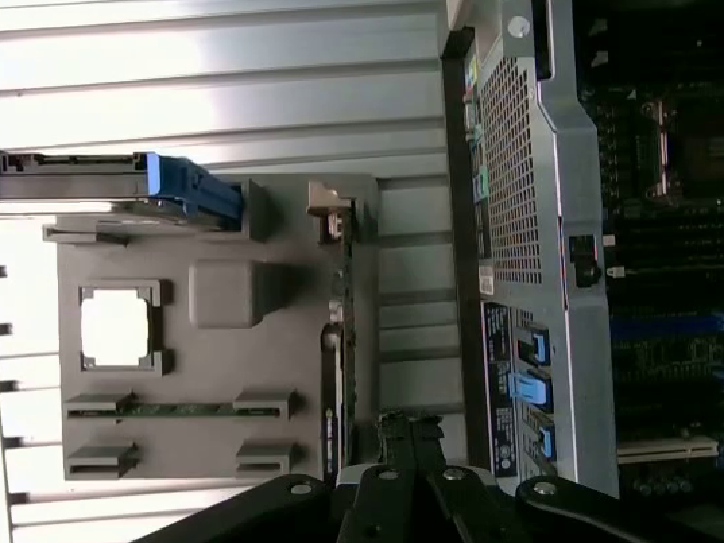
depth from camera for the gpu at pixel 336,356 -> Estimated at 0.29 meters.
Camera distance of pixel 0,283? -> Depth: 0.37 meters.
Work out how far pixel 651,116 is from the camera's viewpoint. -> The depth is 0.34 meters.
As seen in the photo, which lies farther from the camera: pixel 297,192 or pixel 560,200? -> Pixel 297,192 is deeper.
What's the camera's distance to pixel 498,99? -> 0.27 meters, roughly.
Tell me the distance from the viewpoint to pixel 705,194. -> 0.34 meters.
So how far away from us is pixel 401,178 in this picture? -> Close to 0.37 meters.
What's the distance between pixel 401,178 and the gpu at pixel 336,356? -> My estimate is 0.14 meters.
